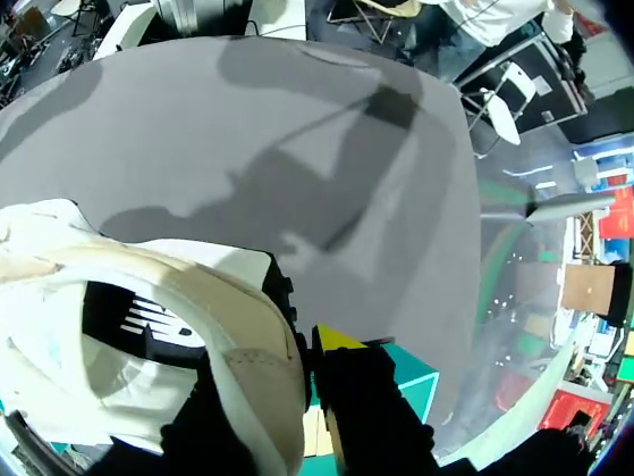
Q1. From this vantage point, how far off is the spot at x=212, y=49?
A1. Maybe 33.2 centimeters.

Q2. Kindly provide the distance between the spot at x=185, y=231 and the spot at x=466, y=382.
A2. About 236.1 centimeters apart.

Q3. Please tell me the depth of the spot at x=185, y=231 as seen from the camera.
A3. Close to 32.9 centimeters.

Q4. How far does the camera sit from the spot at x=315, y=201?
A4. I'd estimate 38.8 centimeters.

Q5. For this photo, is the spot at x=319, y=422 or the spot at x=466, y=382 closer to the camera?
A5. The spot at x=319, y=422 is closest.

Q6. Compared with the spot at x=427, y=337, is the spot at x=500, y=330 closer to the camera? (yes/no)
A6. No

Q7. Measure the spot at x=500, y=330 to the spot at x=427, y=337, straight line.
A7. That's roughly 207.2 centimeters.

